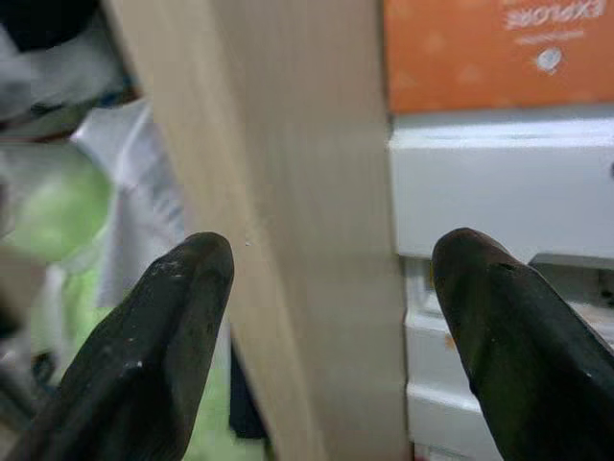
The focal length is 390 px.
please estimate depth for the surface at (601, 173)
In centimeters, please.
Close to 35 cm.
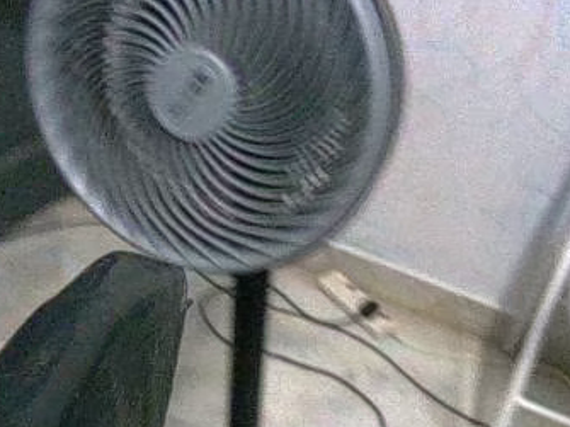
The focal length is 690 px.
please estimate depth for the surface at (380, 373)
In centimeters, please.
Close to 114 cm.
